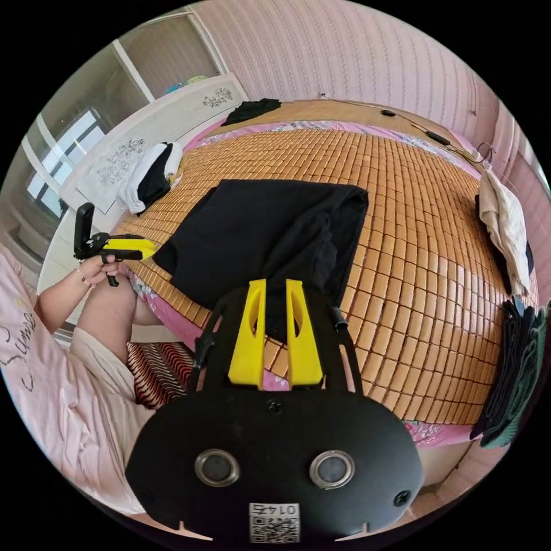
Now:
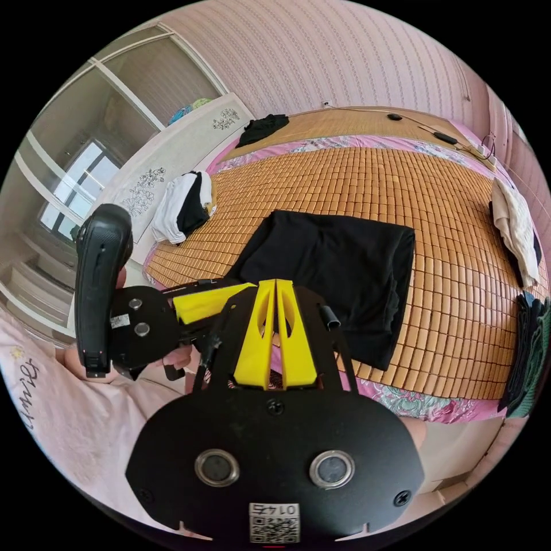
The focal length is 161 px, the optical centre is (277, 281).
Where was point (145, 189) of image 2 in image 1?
[122, 159]
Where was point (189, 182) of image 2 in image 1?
[157, 152]
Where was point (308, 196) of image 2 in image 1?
[266, 168]
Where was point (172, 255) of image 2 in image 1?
[131, 225]
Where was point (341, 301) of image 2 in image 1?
[262, 273]
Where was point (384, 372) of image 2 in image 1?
hidden
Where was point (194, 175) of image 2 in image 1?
[165, 146]
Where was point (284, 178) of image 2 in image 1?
[250, 153]
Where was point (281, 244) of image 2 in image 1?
[218, 210]
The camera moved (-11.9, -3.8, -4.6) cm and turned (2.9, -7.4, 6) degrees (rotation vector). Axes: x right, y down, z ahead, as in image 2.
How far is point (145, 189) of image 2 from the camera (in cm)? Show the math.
Same point in image 1: (122, 159)
Lens distortion: too large to triangulate
Estimated depth ≈ 78.3 cm
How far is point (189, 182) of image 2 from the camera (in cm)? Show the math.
Same point in image 1: (157, 152)
Lens distortion: too large to triangulate
Estimated depth ≈ 59.3 cm
